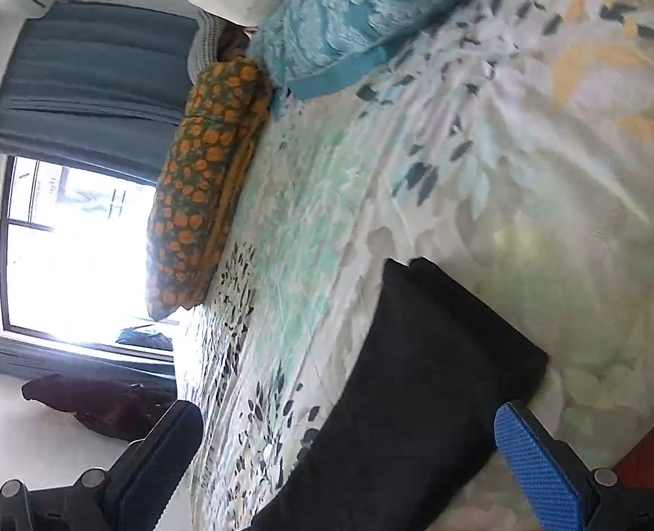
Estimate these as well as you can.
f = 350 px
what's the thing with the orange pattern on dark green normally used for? it looks like a pillow or cushion, which is normally used for resting your head or leaning on.
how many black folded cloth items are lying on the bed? there is one.
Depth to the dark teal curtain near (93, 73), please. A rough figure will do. 177 cm
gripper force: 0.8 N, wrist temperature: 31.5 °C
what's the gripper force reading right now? the gripper force is 0.8 N.
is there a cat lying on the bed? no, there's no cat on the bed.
